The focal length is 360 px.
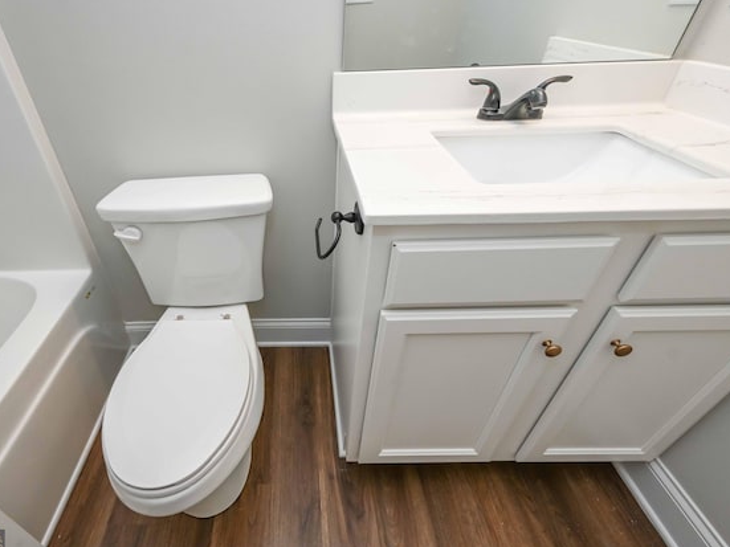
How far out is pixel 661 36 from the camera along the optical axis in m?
1.02

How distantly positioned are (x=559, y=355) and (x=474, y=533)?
1.91 ft

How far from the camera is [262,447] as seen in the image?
3.80 feet

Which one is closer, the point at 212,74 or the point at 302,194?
the point at 212,74

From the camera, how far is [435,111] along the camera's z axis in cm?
104

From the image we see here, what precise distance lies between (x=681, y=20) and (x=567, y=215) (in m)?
0.86

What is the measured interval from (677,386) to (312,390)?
105cm

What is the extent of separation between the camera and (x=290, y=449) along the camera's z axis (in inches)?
45.6

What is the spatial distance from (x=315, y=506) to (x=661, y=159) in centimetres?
125

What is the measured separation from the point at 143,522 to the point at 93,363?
19.7 inches

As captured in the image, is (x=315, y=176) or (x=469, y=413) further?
(x=315, y=176)

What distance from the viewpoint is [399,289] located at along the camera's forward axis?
0.65 m

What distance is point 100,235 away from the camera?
1.16 metres

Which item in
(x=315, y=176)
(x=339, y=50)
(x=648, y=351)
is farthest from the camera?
(x=315, y=176)

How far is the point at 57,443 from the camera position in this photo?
947mm

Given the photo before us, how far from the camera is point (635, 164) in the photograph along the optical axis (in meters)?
0.93

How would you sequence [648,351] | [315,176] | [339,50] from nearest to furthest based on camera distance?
[648,351]
[339,50]
[315,176]

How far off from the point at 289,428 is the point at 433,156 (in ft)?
3.23

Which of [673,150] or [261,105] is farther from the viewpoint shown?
[261,105]

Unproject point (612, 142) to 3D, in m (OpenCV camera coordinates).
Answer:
(0.64, -0.34, 0.99)

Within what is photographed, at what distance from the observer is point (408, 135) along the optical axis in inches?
34.6

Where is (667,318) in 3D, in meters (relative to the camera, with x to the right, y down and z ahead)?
(0.58, 0.09, 0.74)

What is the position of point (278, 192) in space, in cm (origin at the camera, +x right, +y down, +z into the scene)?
(-28, -26, 115)
